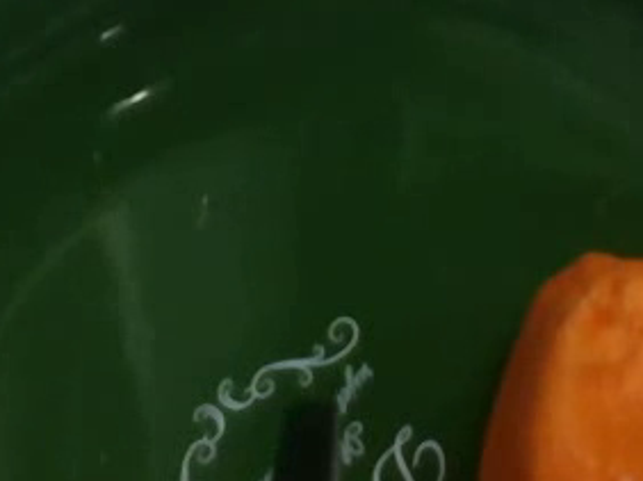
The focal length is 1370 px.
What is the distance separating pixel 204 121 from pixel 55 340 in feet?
0.154

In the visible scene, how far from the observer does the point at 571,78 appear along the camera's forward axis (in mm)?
240

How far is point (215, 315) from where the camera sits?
0.246m

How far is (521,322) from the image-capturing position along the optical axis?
0.780 ft

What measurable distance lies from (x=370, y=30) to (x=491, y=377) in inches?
2.60

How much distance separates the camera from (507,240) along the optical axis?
0.792 feet

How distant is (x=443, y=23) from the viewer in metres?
0.245

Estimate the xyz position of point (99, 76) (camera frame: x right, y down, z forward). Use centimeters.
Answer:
(-4.0, -3.0, 25.0)

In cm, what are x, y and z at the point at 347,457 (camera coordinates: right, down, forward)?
(0.5, 3.7, 23.7)

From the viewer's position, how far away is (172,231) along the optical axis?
25.0cm

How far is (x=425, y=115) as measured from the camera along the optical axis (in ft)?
0.810

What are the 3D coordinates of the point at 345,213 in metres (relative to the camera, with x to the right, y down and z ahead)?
(0.004, -0.005, 0.247)

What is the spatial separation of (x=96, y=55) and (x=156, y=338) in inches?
2.03

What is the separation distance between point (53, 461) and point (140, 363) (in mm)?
22

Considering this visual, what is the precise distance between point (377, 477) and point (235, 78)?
7.6 cm

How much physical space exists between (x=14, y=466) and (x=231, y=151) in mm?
66

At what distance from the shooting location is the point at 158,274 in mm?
249

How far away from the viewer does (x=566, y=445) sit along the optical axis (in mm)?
186
